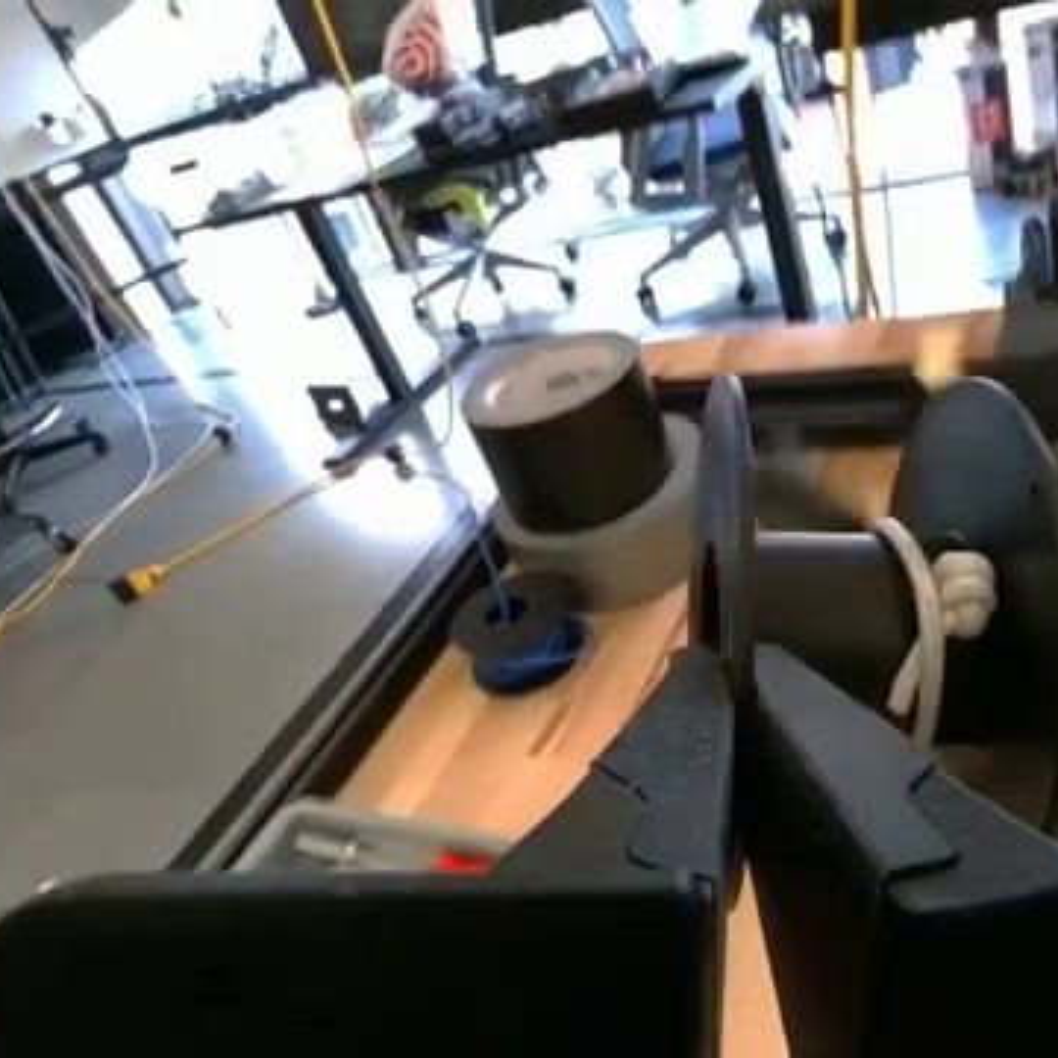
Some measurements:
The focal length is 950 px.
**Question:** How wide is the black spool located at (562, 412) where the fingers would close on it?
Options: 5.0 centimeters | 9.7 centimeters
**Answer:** 9.7 centimeters

